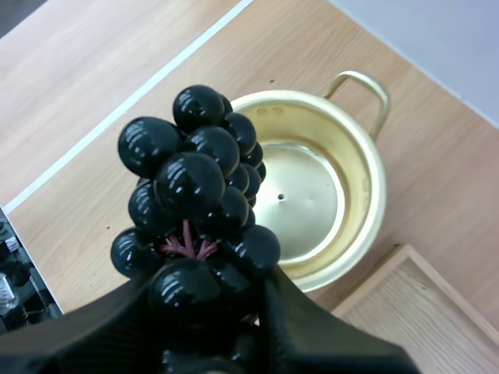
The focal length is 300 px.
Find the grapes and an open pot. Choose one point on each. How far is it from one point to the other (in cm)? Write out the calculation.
Grapes: pixel (191, 195), depth: about 9.1 cm
Open pot: pixel (360, 183), depth: about 23.2 cm
Offset across the image: about 10.2 cm
Depth offset = 23.2 - 9.1 = 14.1 cm
Distance = sqrt(offset across the image^2 + depth offset^2) = sqrt(10.2^2 + 14.1^2) = 17.4 cm
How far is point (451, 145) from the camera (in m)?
0.293
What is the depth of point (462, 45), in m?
0.260
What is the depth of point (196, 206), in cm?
9.4
